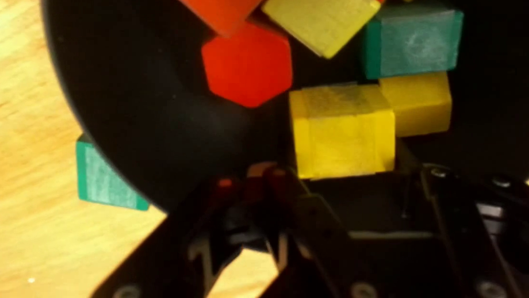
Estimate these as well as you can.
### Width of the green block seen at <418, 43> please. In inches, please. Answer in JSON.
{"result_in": 1.5}

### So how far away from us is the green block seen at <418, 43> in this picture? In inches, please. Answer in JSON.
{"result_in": 5.4}

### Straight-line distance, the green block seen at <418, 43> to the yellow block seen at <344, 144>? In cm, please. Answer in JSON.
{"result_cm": 4.9}

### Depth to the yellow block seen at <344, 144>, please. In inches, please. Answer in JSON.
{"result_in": 5.5}

